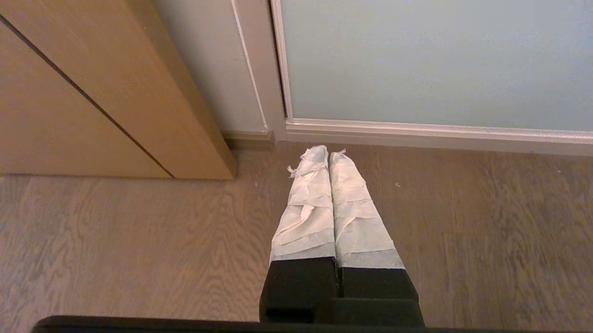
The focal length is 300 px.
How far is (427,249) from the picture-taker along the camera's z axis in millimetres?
703

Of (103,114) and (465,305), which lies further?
(465,305)

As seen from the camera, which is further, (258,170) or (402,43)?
(258,170)

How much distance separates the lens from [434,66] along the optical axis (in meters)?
0.566

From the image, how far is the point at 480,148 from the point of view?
796 mm

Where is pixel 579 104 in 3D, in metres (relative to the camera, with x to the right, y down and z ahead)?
(0.600, -0.143, 0.633)

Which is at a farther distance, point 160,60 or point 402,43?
point 402,43

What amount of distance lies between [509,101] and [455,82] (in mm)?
149

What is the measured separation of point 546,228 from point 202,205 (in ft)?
2.769

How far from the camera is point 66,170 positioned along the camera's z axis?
0.752 meters

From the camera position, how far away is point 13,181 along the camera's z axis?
0.809m

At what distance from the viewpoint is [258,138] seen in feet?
2.568

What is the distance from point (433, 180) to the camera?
77.4cm

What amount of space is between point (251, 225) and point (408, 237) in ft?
1.244

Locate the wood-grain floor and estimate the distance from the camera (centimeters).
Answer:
(116,240), 73.9 centimeters

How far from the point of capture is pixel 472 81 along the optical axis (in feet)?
1.952

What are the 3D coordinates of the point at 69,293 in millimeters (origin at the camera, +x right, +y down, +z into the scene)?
(-532, 286, 694)

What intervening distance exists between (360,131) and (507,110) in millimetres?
329
